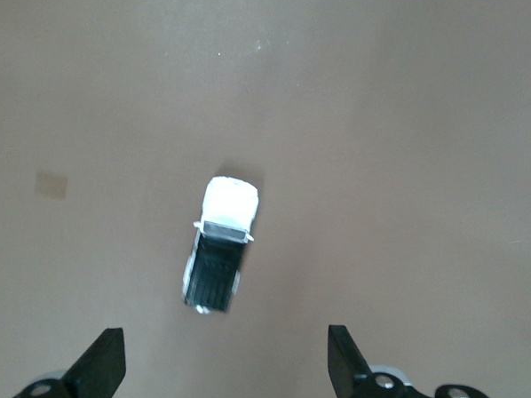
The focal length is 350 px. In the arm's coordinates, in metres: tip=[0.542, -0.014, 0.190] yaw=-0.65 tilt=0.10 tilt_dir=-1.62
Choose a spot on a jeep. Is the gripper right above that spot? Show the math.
Jeep: pixel (220, 246)
Going straight down, the gripper lands at: (228, 240)
Gap right in the picture ~ -0.008 m
Gap up in the picture ~ -0.005 m
Picture right, in the arm's axes = (cos(yaw), sin(yaw)) = (cos(-0.65), sin(-0.65)) = (0.796, -0.605)
Picture up, in the arm's axes = (-sin(yaw), cos(yaw)) = (0.605, 0.796)
Move = gap right * picture right + gap up * picture up = -0.008 * (0.796, -0.605) + (-0.005) * (0.605, 0.796) = (-0.009, 0.001) m
Target = tip + move = (0.542, -0.014) + (-0.009, 0.001) = (0.533, -0.013) m
Length of the move = sqrt((-0.009)**2 + 0.001**2) = 0.009 m
Lined up (within 0.02 m)? 0.009 < 0.02, so yes
